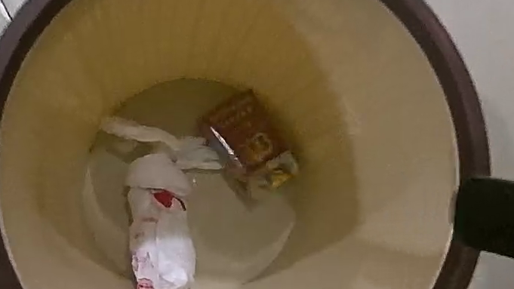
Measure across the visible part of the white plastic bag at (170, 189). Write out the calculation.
True span: about 12.9 cm
Opposite edges: (158, 129), (190, 285)
Apparent span = sqrt((190 - 158)^2 + (285 - 129)^2) = 159 px
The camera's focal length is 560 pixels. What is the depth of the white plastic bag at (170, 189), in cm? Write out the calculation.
Depth = focal length * true span / apparent span = 560 * 12.9 / 159 = 45.4 cm
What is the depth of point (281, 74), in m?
0.397
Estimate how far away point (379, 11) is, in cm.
26.1
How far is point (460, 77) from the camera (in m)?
0.248
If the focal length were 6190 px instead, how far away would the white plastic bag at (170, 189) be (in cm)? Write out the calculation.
Depth = focal length * true span / apparent span = 6190 * 12.9 / 159 = 502.2 cm
